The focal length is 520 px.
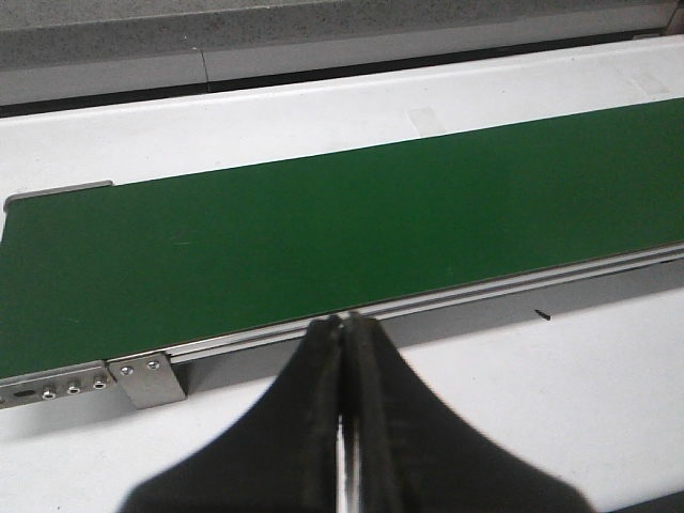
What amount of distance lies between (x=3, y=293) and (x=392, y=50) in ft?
1.52

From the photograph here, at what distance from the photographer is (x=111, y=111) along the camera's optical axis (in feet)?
1.88

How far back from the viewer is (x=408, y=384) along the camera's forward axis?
8.7 centimetres

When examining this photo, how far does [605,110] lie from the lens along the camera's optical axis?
1.557 feet

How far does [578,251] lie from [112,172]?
1.390ft

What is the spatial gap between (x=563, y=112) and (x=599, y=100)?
5.0 cm

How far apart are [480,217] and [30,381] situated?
313 millimetres

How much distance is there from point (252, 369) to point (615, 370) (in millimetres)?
270

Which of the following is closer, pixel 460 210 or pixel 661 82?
pixel 460 210

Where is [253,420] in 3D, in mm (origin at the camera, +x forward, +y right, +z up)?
(76, -13, -27)

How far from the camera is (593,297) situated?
43.4 centimetres

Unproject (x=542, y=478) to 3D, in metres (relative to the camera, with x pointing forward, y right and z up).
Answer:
(0.062, 0.023, -0.029)

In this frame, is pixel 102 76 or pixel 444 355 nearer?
pixel 444 355

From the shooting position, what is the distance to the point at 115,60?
0.54 m

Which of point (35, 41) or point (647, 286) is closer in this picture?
point (647, 286)

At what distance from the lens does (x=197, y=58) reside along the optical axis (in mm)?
563

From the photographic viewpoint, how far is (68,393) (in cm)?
32.0

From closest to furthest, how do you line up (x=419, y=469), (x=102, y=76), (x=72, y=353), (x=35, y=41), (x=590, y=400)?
1. (x=419, y=469)
2. (x=72, y=353)
3. (x=590, y=400)
4. (x=35, y=41)
5. (x=102, y=76)

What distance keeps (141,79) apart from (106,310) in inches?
12.73

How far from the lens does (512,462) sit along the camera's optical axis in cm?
6.6

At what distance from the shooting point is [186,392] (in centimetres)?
37.7

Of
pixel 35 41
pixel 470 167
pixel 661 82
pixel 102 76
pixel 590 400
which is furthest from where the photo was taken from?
pixel 661 82

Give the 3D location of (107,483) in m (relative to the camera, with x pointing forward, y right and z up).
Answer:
(0.339, -0.151, -0.161)
